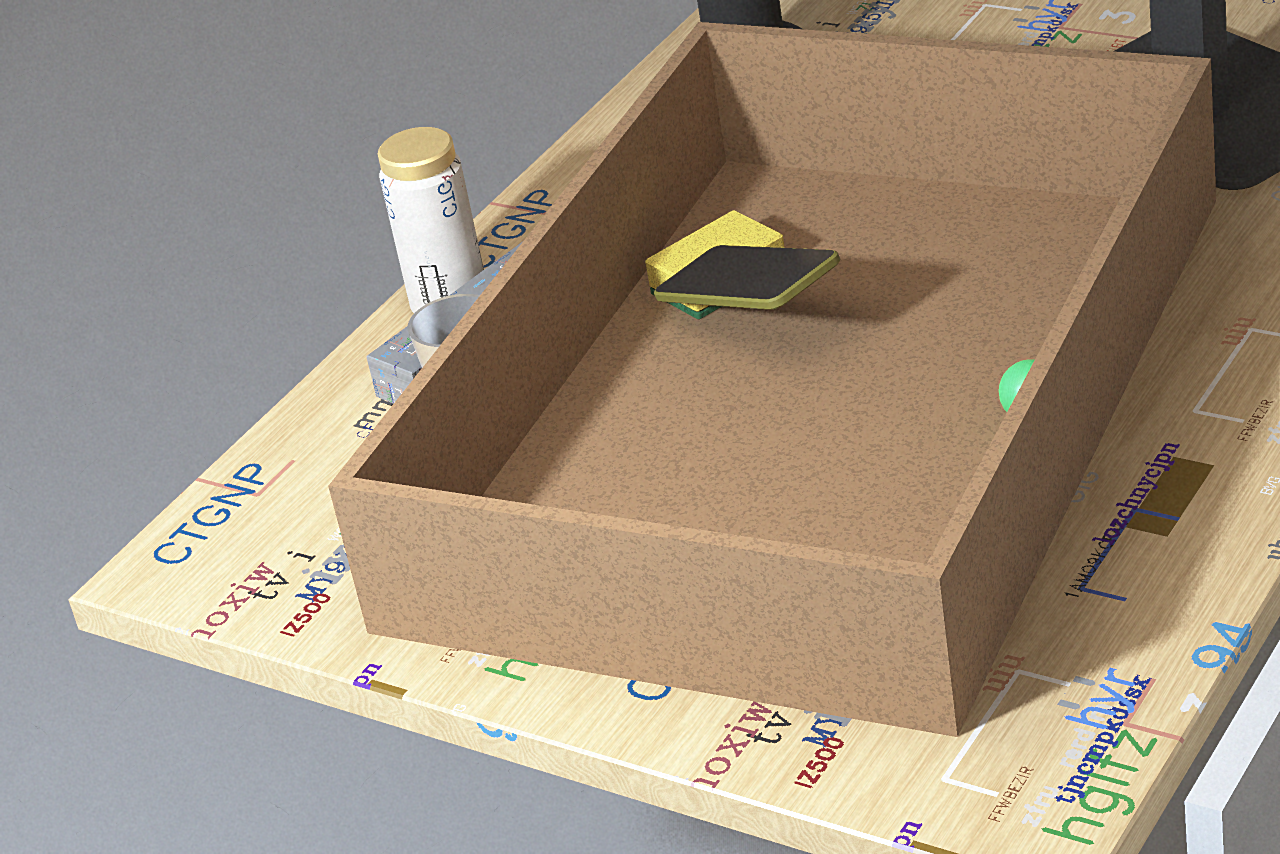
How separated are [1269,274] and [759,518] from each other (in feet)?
1.406

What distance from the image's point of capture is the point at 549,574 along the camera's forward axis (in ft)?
5.668

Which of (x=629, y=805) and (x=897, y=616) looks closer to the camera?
(x=897, y=616)

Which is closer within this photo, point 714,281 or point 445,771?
point 714,281

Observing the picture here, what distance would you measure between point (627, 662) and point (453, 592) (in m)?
0.119

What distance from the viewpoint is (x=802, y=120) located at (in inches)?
86.17

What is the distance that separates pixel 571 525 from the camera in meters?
1.694

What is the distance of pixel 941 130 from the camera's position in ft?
7.027

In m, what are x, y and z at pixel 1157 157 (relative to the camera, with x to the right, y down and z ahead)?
(0.351, -0.183, 1.928)

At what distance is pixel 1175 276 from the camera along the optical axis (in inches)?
79.14

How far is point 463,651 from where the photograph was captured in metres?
1.801

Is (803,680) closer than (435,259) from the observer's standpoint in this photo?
Yes

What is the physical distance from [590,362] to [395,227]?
0.178 metres

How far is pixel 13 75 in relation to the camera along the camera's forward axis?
4.424 m

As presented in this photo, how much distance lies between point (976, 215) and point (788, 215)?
0.144m

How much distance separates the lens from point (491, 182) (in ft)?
12.902

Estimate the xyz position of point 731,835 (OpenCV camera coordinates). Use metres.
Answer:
(0.091, 0.405, 2.815)
